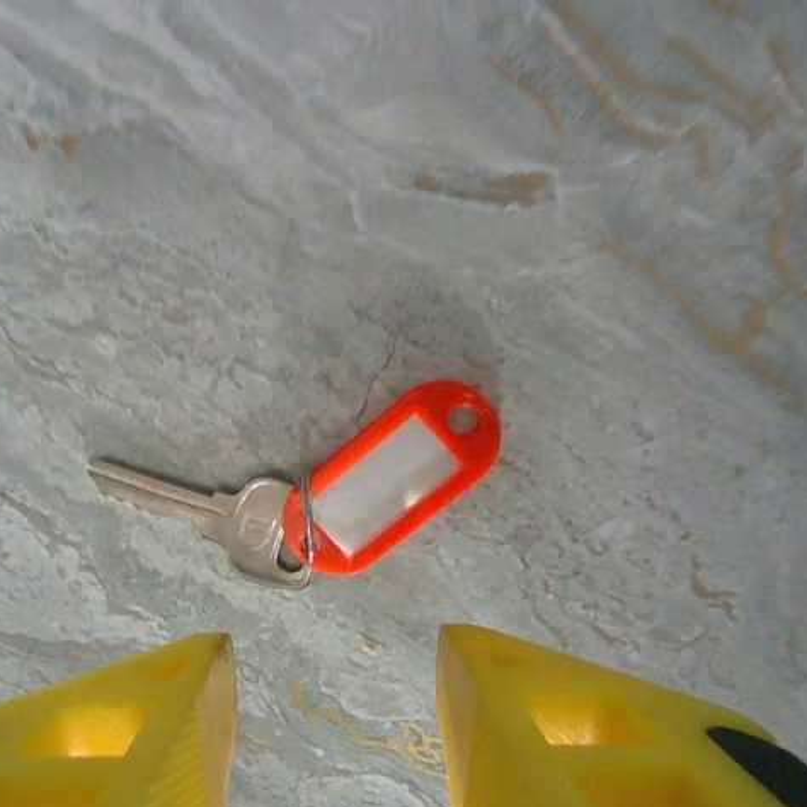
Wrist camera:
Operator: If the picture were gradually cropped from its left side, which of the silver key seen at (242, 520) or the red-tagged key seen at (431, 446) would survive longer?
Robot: the red-tagged key
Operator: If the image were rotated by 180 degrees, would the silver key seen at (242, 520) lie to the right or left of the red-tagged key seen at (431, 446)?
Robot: right
